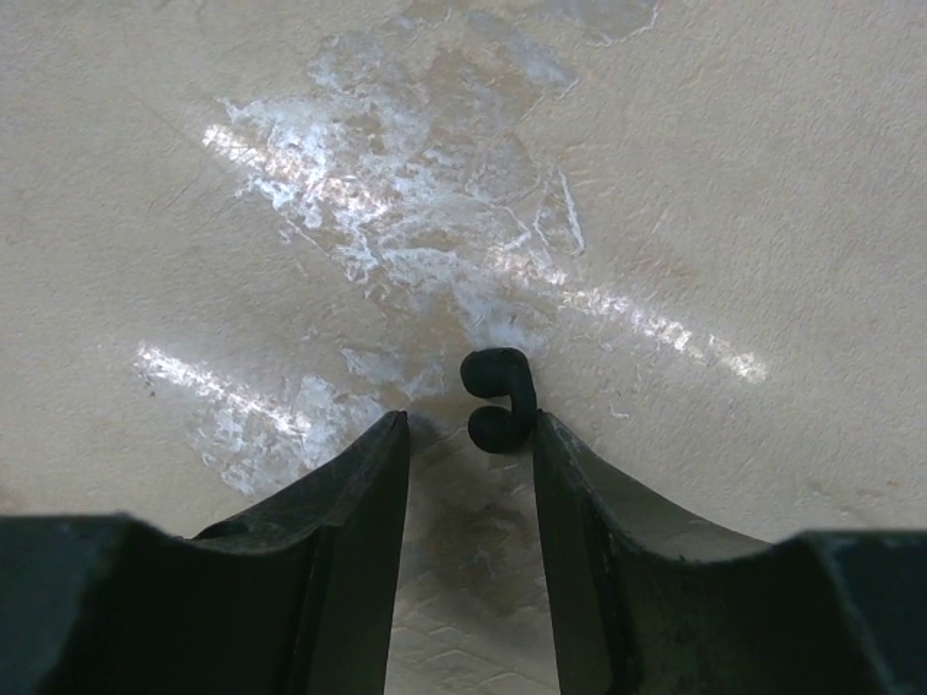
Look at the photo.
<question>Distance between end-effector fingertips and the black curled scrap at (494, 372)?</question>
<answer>approx. 15 mm</answer>
